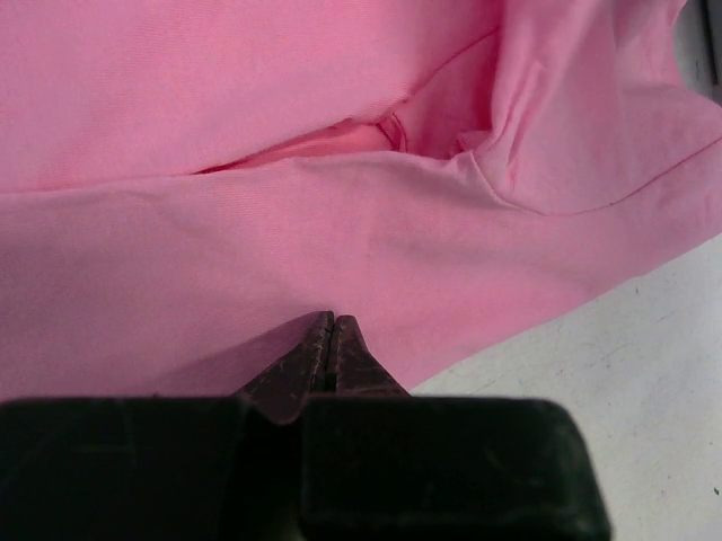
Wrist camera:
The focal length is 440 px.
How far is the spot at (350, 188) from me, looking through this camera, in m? 0.147m
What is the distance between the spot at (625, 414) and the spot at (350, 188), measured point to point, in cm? 20.8cm
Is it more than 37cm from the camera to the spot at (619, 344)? No
